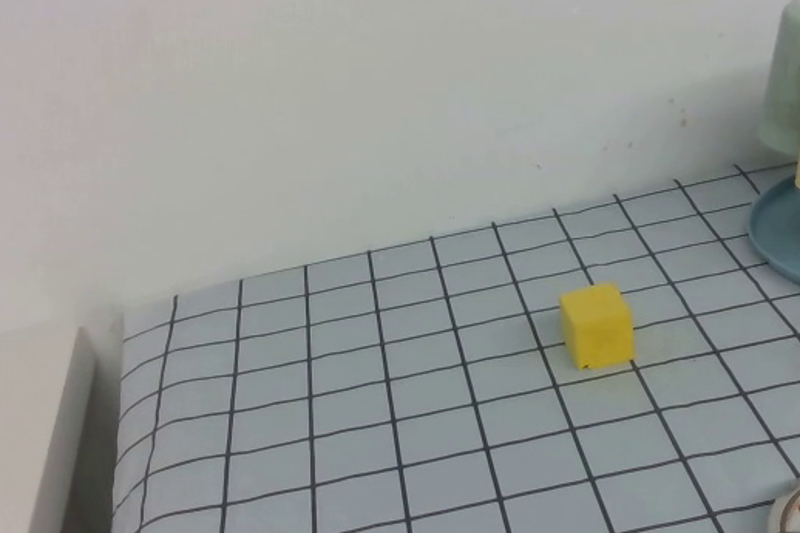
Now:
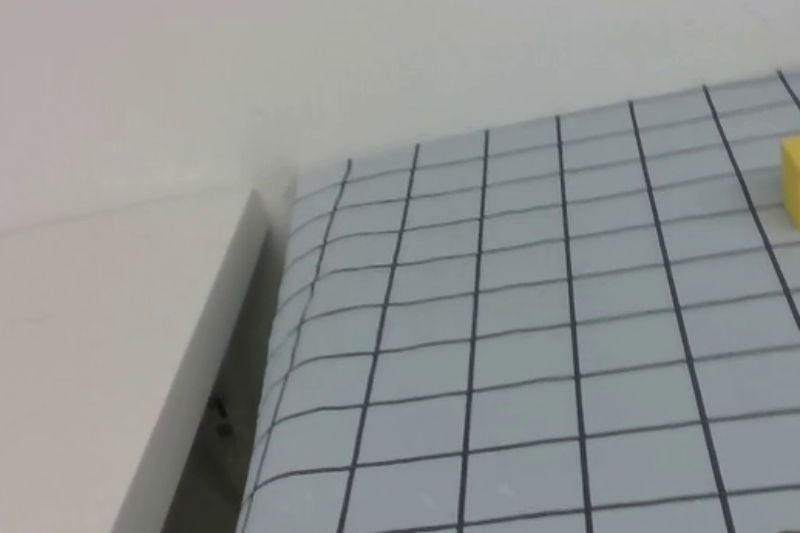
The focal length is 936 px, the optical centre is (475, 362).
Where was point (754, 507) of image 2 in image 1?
out of view
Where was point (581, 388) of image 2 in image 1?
[412, 531]
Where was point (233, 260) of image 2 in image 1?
[67, 405]
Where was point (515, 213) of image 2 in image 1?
[339, 355]
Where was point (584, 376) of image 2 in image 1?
[414, 518]
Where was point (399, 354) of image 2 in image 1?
[246, 505]
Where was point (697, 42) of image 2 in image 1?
[485, 187]
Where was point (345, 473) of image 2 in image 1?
out of view
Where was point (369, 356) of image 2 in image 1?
[218, 508]
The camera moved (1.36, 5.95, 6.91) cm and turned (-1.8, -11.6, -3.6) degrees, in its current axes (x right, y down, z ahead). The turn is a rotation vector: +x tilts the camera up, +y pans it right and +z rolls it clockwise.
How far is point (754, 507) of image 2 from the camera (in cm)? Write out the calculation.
Match in image 1: out of view, so can't triangulate
Depth ≈ 32.7 cm
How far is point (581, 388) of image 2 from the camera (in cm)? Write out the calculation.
Match in image 1: (412, 531)
Lens distortion: small
Without the rotation = (412, 531) rotated by (1.8, 11.6, 3.6) degrees = (592, 503)
Disparity in y = 503 − 388 = 115 px
Pixels from centre = 503 − 362 = 141 px
Depth = (focal length × move down − pixels from centre × move ahead) / disparity = (936 × 5.95 − 141 × 6.91) / 115 = (5569.2 − 974.31) / 115 = 4594.89 / 115 = 40.0 cm
